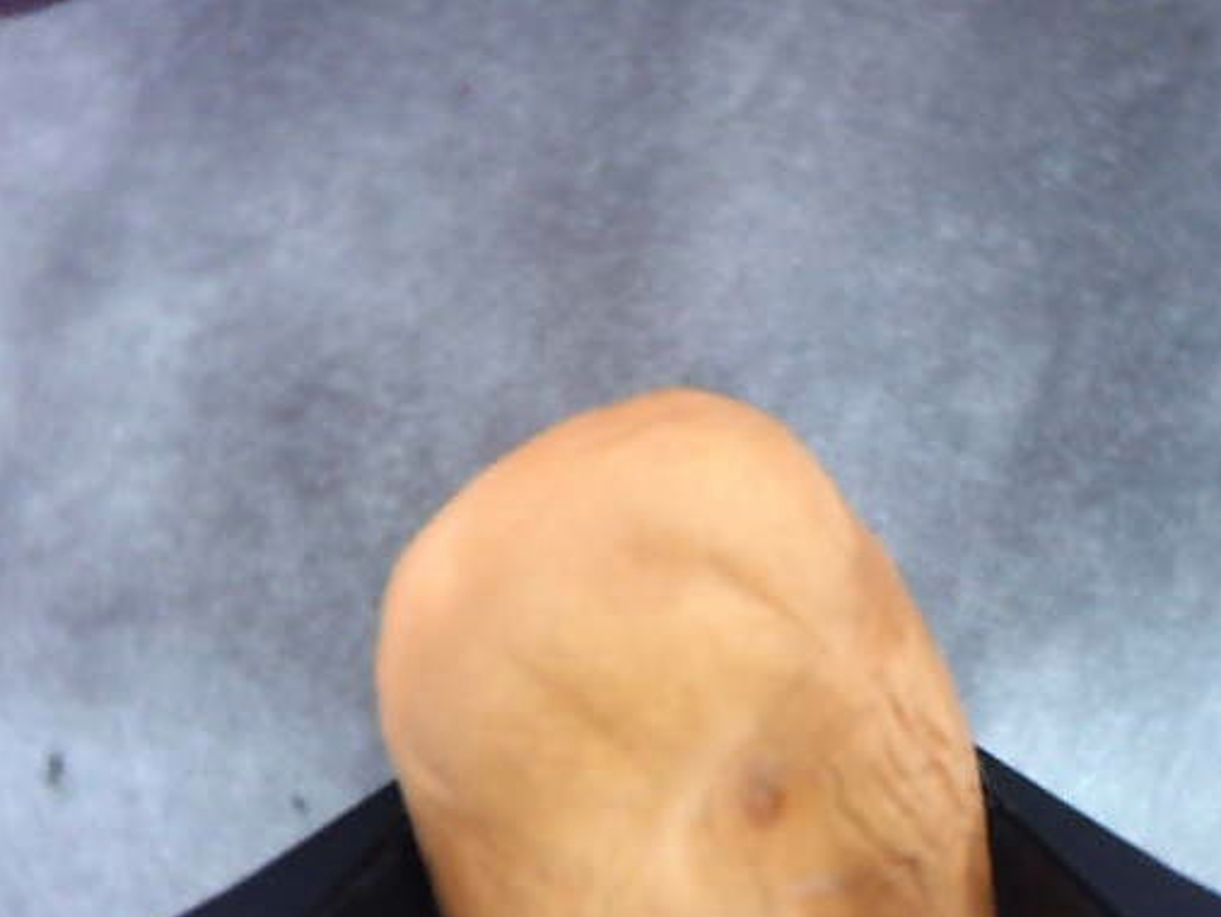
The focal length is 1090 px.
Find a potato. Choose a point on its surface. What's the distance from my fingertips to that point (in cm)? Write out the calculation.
Where the fingertips would meet: pixel (708, 780), depth ≈ 13.3 cm
Potato: pixel (691, 775), depth ≈ 9.0 cm
Forward = object depth − fingertip depth = 9.0 − 13.3 = -4.3 cm
Right of the fingertips ≈ -0.1 cm
Down from the fingertips ≈ -0.9 cm
Total distance = √(forward² + right² + down²) = √((-4.3)² + (-0.1)² + (-0.9)²) = 4.4 cm
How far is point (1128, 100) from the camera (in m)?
0.142
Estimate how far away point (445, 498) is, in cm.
13.9
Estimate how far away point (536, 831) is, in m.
0.091
